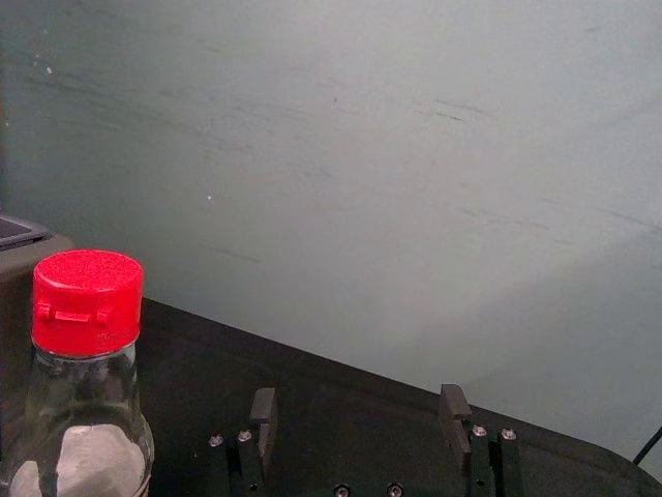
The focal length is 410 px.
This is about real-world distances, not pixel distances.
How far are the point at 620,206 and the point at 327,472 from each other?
559 millimetres

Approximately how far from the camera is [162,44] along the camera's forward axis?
0.642 metres

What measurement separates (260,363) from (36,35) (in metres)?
0.698

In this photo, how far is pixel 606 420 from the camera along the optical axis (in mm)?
684

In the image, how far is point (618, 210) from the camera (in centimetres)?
58.4

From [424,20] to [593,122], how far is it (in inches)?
10.78

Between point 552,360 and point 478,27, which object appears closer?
point 478,27

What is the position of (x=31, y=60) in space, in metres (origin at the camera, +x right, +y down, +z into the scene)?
(-0.511, -0.324, 0.691)

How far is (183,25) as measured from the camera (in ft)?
2.060

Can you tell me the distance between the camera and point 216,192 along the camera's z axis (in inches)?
27.54

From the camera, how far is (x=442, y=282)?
0.670 meters

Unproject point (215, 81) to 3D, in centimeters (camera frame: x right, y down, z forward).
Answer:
(-18.2, -26.7, 64.4)

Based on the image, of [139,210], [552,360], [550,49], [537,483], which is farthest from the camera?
[139,210]

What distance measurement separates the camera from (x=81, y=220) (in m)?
0.767

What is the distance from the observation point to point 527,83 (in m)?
0.562

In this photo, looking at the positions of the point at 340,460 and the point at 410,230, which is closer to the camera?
the point at 340,460

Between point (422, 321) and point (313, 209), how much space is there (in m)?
0.265

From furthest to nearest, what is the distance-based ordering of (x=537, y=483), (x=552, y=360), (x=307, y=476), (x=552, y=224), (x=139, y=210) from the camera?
1. (x=139, y=210)
2. (x=552, y=360)
3. (x=552, y=224)
4. (x=537, y=483)
5. (x=307, y=476)

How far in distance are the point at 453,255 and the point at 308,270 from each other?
244 mm

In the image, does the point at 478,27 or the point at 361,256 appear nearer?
the point at 478,27

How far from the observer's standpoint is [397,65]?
0.588 metres

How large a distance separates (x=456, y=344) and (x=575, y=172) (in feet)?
1.072

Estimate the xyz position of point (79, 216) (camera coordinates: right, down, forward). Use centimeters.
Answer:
(-47.6, -6.2, 76.5)
